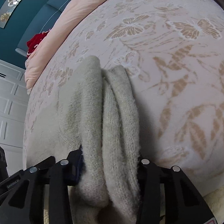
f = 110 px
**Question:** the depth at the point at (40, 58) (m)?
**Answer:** Around 0.734 m.

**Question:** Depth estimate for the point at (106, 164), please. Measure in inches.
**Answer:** Around 3.2 in.

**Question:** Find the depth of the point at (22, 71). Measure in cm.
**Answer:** Around 153.9 cm.

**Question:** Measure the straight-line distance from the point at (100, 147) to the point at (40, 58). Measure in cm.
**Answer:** Around 105.9 cm.

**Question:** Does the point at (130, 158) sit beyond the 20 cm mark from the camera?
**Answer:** No.

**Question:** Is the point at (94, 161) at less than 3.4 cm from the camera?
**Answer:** No.

